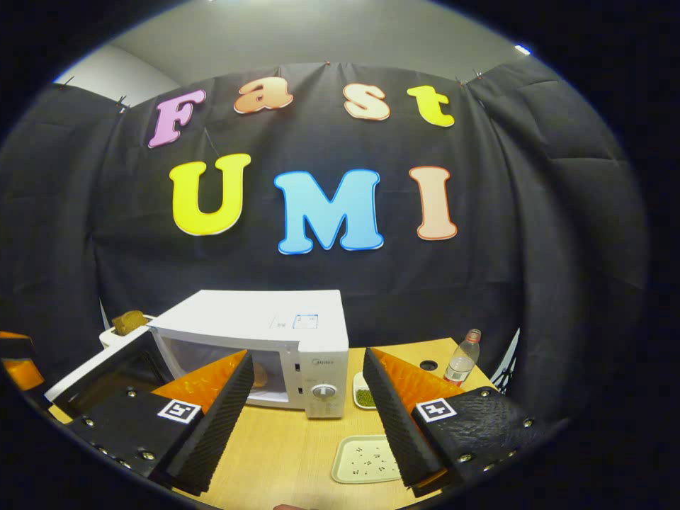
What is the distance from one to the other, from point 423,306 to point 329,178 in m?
0.581

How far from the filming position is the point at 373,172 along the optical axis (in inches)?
27.08

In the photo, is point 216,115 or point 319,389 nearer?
point 319,389

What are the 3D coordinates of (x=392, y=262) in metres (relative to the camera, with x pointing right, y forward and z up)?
(0.170, 0.721, -0.027)

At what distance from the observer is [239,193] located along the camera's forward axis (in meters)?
0.649

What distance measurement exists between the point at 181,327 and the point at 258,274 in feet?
1.209

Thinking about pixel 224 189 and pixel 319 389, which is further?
pixel 224 189

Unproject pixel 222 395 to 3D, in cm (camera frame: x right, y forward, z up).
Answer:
(-5.2, 7.6, -7.6)

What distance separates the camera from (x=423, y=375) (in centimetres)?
10.4

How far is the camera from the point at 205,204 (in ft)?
2.098

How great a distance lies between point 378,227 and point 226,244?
0.493 meters

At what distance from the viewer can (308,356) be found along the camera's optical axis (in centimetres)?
31.2

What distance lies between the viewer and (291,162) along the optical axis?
660mm

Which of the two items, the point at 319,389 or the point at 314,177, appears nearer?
the point at 319,389

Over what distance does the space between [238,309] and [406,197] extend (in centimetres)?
61.8

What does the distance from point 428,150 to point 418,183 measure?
0.162 metres

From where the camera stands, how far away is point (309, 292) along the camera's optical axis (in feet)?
1.886

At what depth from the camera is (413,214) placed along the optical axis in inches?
28.02

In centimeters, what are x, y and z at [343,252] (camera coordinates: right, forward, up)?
(1.0, 70.5, 0.9)

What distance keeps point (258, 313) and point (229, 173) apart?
0.529m

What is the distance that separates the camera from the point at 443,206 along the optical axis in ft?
2.351
